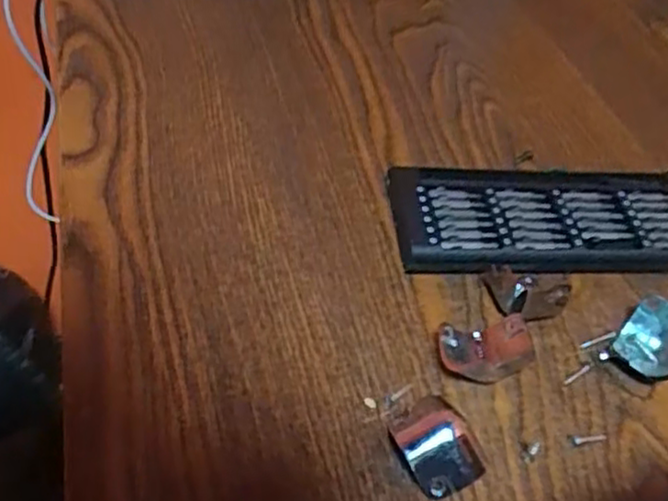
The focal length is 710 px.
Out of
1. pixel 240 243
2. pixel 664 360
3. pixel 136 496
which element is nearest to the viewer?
pixel 136 496

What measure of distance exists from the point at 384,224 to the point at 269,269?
0.061 metres

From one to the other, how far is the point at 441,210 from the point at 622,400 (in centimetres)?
11.0

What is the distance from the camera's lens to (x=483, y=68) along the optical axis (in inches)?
16.52

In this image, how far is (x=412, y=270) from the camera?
0.315 meters

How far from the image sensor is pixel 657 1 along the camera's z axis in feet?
1.616

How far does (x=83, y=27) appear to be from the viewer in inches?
21.35

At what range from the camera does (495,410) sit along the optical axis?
278 millimetres

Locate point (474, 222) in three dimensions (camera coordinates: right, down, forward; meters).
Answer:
(0.064, -0.013, 0.321)

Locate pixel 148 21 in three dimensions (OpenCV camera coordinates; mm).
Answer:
(-154, -190, 597)

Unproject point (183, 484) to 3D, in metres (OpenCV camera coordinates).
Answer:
(-0.053, 0.083, 0.253)

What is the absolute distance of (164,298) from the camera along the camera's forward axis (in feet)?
1.014

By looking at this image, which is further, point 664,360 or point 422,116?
point 422,116

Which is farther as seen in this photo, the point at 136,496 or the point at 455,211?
the point at 455,211

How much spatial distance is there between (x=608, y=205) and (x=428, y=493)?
16.7 centimetres

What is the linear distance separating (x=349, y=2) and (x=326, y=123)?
0.112 metres

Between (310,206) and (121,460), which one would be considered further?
(310,206)

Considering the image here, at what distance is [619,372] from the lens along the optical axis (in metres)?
0.293

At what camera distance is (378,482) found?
0.256 meters

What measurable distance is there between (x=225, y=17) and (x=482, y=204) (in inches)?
11.53

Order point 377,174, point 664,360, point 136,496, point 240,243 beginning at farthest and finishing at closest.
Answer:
point 377,174 > point 240,243 > point 664,360 > point 136,496

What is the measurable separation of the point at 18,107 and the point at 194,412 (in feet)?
1.967

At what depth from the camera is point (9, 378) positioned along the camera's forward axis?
1.765 feet
